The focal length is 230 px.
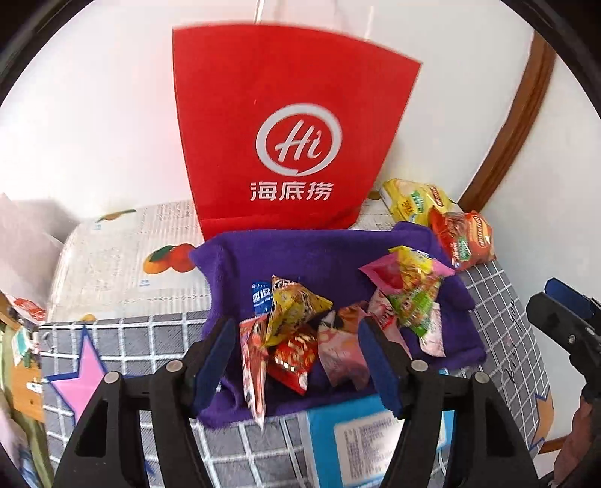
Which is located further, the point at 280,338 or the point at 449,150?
the point at 449,150

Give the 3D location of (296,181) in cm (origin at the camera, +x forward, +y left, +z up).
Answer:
(24.4, 0.1, 8.8)

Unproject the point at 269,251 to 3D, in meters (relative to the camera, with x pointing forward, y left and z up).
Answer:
(0.285, 0.034, 0.011)

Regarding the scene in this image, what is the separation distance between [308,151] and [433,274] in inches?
8.09

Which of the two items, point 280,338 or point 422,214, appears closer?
point 280,338

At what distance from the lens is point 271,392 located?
0.660 ft

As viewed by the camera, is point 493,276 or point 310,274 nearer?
point 310,274

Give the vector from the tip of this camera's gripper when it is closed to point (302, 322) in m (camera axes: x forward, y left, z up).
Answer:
(0.074, -0.005, -0.021)

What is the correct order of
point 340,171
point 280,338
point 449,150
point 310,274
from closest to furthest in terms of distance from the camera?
point 280,338 → point 340,171 → point 310,274 → point 449,150

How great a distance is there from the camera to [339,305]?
0.899ft

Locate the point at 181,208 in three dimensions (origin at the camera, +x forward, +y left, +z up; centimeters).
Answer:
(33.7, 18.8, 8.6)

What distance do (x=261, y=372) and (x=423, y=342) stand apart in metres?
0.197

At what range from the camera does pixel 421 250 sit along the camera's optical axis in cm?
32.4

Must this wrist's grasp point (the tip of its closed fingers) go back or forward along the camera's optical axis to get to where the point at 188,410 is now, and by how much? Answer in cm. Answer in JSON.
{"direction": "back", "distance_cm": 7.3}

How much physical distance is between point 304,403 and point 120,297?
0.832ft

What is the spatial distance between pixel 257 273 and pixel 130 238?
21.4 cm

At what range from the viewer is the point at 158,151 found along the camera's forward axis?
26.5 cm

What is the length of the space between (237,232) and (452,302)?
315 millimetres

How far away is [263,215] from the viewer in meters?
0.279

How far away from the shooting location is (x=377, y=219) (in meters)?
0.392

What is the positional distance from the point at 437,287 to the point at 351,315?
0.107 meters

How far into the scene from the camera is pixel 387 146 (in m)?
0.225

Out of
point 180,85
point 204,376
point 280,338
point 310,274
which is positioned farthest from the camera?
point 310,274

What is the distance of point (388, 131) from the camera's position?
20.6 cm

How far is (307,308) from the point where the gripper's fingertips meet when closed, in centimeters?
6.7

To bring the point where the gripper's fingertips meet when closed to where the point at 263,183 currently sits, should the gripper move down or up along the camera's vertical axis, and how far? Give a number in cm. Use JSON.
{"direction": "up", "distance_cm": 11.9}

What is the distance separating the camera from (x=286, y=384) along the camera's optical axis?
0.201 m
